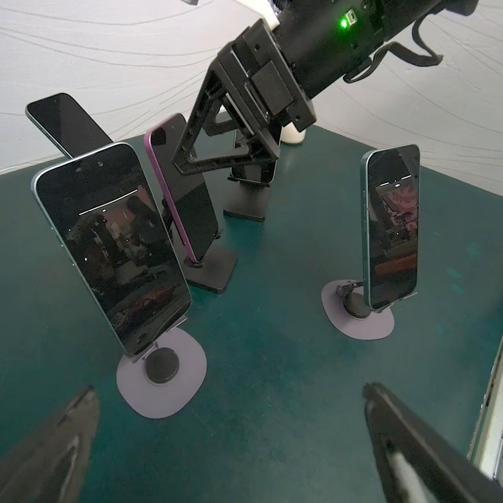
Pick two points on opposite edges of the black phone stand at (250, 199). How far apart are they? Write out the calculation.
True size ≈ 6.8 cm
Edges: (229, 196), (268, 203)
Size in the image = √((268 − 229)² + (203 − 196)²) = 40 px
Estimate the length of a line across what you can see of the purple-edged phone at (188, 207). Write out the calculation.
True size ≈ 14.8 cm
Edges: (161, 123), (204, 253)
Size in the image = √((204 − 161)² + (253 − 123)²) = 137 px
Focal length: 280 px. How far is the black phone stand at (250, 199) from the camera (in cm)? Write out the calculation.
Distance from the camera = focal length × true size ÷ size in the image = 280 × 6.8 ÷ 40 = 47.6 cm
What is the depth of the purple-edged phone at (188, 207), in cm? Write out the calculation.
Distance from the camera = focal length × true size ÷ size in the image = 280 × 14.8 ÷ 137 = 30.2 cm
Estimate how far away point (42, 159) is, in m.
0.565
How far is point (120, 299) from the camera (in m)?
0.210
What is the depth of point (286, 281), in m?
0.373
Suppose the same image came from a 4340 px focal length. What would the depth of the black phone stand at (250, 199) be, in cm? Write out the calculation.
Distance from the camera = focal length × true size ÷ size in the image = 4340 × 6.8 ÷ 40 = 737.8 cm
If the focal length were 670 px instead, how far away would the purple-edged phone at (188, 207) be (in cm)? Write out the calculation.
Distance from the camera = focal length × true size ÷ size in the image = 670 × 14.8 ÷ 137 = 72.4 cm
